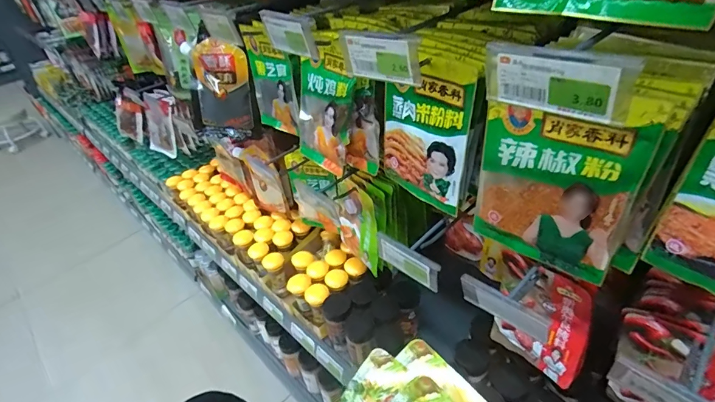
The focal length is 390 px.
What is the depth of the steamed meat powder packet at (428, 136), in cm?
48.2
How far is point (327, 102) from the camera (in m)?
0.548
